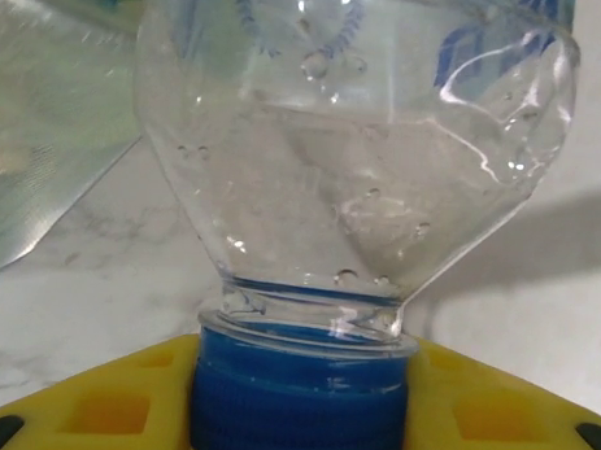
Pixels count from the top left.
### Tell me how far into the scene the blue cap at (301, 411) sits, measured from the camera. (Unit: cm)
Somewhere near 6.4 cm.

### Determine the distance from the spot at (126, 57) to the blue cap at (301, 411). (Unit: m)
I get 0.172 m.

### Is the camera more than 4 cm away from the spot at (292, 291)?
Yep.

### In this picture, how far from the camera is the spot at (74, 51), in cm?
I'd estimate 18.2 cm.

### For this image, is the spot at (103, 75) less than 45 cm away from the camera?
Yep.

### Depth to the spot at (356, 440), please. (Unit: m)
0.064 m.

